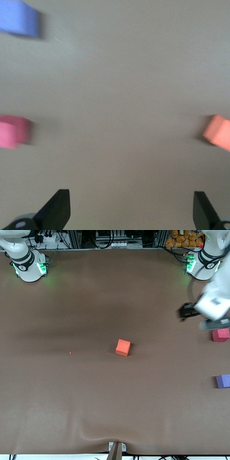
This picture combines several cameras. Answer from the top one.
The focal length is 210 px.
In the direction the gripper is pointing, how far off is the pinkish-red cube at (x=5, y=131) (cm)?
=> 30 cm
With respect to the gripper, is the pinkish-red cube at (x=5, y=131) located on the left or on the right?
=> Left
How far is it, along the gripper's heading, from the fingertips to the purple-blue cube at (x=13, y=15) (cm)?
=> 27 cm
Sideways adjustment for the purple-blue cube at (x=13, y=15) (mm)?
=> 248 mm to the left
